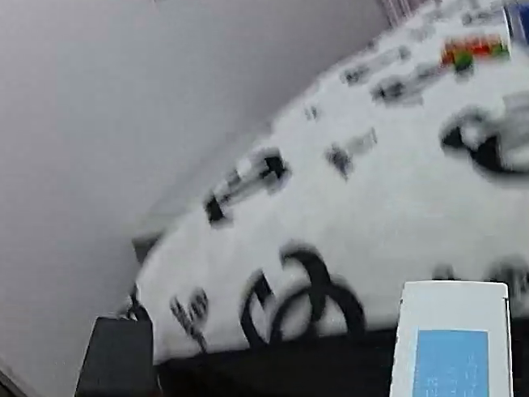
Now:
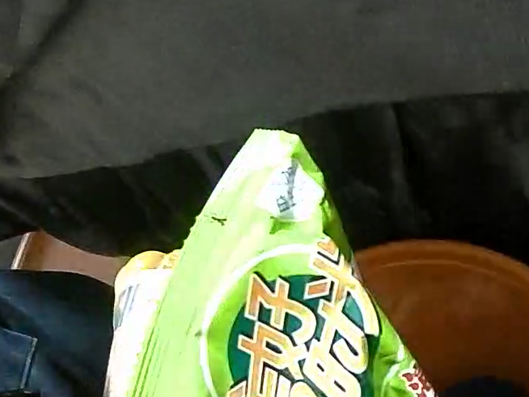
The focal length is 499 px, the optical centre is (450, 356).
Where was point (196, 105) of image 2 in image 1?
out of view
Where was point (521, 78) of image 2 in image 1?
out of view
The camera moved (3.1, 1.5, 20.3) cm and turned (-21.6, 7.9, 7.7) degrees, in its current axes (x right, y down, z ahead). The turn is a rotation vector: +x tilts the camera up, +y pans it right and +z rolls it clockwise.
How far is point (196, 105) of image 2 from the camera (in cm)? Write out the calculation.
Same point in image 1: out of view, so can't triangulate
Estimated depth: about 18.1 cm
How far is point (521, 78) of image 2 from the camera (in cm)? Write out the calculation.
Same point in image 1: out of view, so can't triangulate
Estimated depth: about 14.5 cm
